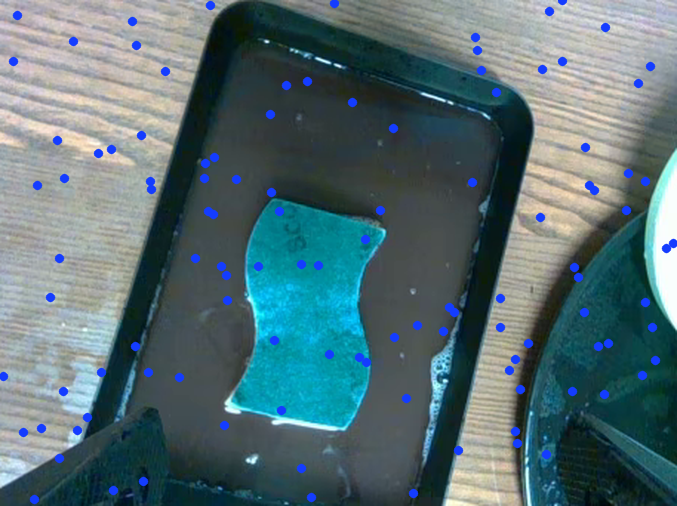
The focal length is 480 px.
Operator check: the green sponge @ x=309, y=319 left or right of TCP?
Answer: To center on the green sponge @ x=309, y=319, the arm must translate left.
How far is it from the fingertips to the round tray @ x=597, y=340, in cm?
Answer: The Euclidean distance from the gripper fingertips to the round tray @ x=597, y=340 is 26.3 centimeters.
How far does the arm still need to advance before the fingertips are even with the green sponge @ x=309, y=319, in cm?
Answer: Along where the gripper points, the separation between its tips and the green sponge @ x=309, y=319 is 16.8 centimeters.
